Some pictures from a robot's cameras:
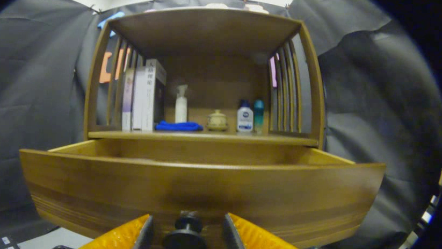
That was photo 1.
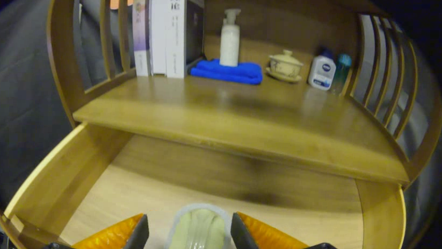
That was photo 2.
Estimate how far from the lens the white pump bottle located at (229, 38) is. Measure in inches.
That's 14.3 in.
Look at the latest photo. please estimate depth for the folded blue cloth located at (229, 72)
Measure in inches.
The camera is 12.7 in from the folded blue cloth located at (229, 72).
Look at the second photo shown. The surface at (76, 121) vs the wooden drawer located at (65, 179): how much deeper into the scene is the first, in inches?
About 1.3 in further away.
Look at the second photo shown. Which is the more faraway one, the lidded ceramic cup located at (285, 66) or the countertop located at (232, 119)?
The lidded ceramic cup sits farther back.
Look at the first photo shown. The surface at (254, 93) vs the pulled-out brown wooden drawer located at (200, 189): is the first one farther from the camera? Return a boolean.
true
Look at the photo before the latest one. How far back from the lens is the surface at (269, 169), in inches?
The surface at (269, 169) sits about 5.9 in away.
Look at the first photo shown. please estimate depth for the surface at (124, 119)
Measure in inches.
Looks like 19.5 in.
